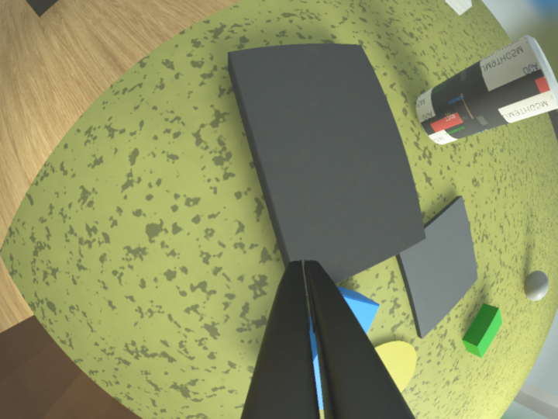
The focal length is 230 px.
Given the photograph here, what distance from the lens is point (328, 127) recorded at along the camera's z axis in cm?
13.2

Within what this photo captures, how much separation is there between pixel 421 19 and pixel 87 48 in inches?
55.91

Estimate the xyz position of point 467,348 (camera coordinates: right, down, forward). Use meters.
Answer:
(0.246, 0.180, 0.188)

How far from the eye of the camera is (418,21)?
192 millimetres

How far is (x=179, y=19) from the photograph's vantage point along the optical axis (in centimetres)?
79.2

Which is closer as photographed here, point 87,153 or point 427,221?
point 87,153

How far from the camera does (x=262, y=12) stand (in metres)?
0.150

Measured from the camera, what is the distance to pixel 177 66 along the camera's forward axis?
136mm

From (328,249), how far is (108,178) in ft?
0.495

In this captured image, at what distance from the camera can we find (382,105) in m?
0.142

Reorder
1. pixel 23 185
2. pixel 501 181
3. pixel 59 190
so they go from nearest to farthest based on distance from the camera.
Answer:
pixel 59 190
pixel 501 181
pixel 23 185

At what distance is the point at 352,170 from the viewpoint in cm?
13.5

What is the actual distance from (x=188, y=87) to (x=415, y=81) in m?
0.211

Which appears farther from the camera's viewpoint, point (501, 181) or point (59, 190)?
point (501, 181)

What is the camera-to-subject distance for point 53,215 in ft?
0.374

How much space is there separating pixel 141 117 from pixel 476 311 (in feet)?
1.317

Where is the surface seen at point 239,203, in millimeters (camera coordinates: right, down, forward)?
(-25, -4, 143)
